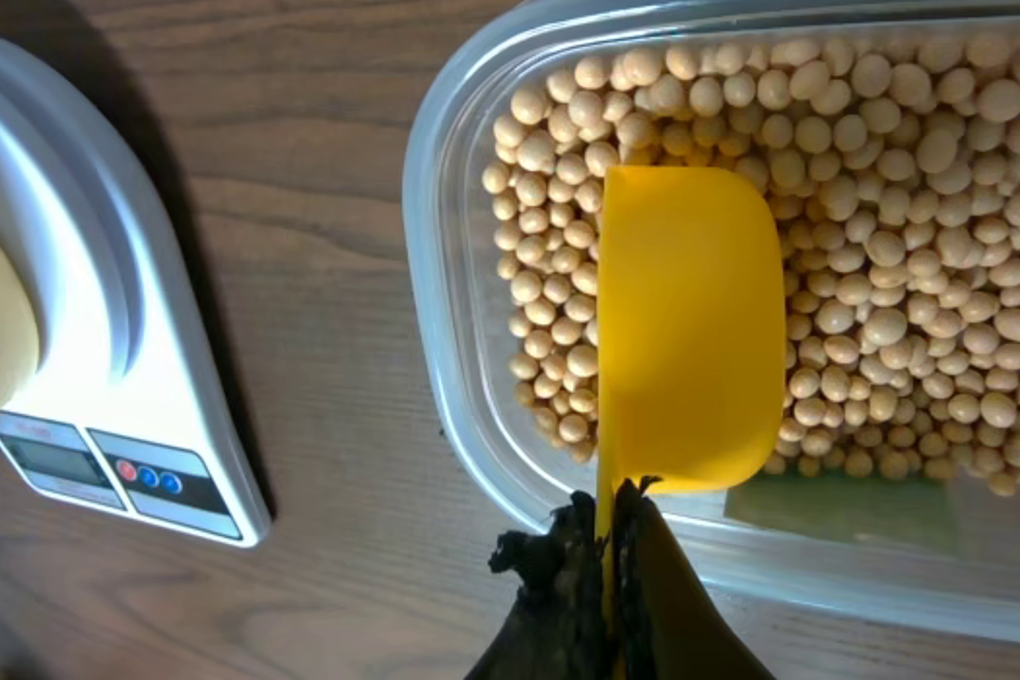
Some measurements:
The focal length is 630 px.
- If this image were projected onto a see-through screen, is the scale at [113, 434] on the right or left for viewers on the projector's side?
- left
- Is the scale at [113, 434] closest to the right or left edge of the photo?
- left
